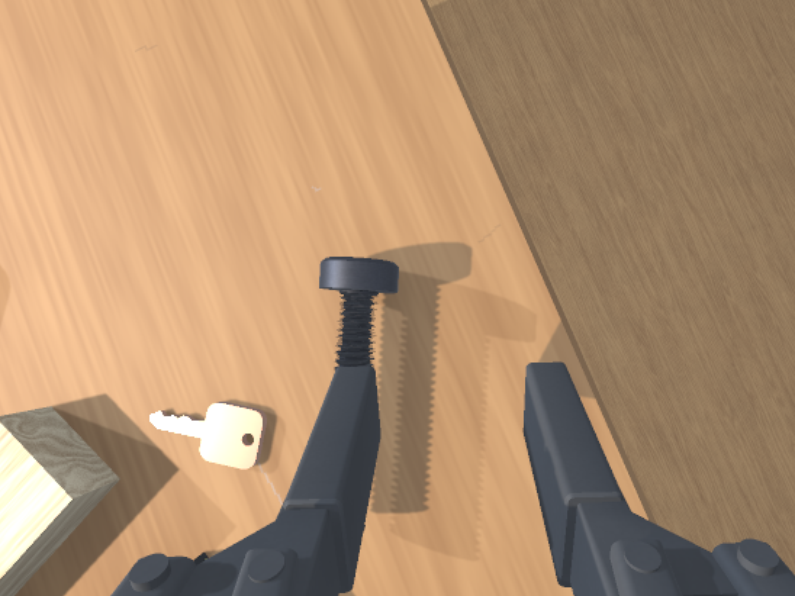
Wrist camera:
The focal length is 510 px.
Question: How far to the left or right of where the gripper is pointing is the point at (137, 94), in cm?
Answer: 10.4 cm to the left

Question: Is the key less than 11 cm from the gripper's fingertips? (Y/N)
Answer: Y

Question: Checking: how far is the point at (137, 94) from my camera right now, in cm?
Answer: 17.1 cm

